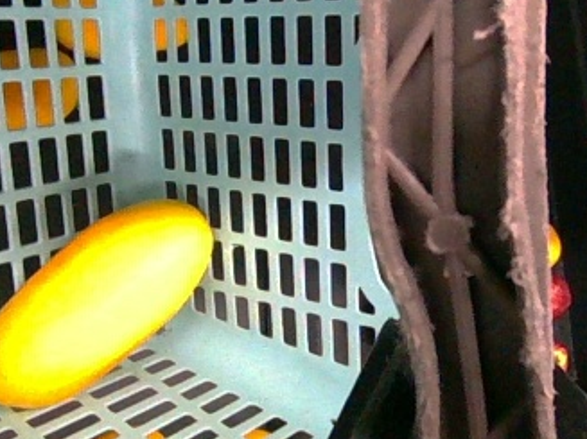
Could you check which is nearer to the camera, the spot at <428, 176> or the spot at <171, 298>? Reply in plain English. In the comparison between the spot at <428, 176> and the spot at <171, 298>, the closer to the camera is the spot at <428, 176>.
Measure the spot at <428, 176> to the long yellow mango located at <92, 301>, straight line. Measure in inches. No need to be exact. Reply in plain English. The straight-line distance between the spot at <428, 176> and the long yellow mango located at <92, 301> is 10 inches.
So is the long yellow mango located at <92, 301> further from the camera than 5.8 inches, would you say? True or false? true
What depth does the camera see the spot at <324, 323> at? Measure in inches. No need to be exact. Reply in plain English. The camera sees the spot at <324, 323> at a depth of 13 inches.
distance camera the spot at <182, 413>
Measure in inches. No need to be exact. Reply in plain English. Measured from the camera, the spot at <182, 413> is 13 inches away.
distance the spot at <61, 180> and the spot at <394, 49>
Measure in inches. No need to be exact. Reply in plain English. The straight-line distance between the spot at <61, 180> and the spot at <394, 49> is 12 inches.
